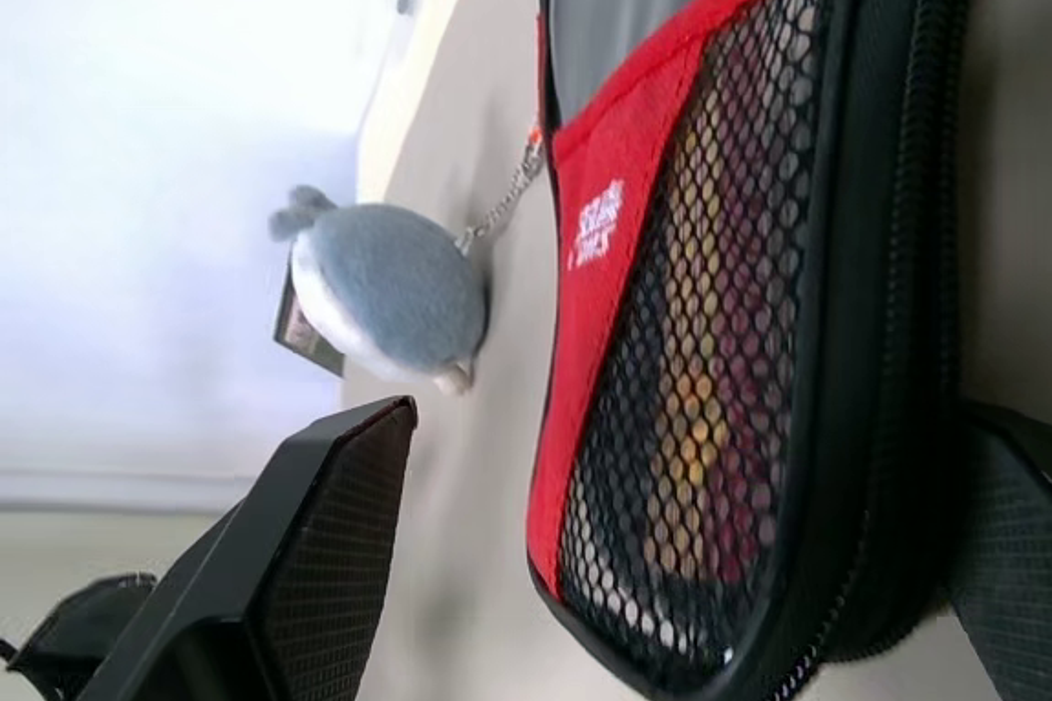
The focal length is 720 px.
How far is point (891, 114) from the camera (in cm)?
8.8
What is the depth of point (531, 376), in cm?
25.1
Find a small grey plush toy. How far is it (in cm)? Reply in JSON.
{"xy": [388, 288], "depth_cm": 27.3}
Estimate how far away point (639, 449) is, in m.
0.124
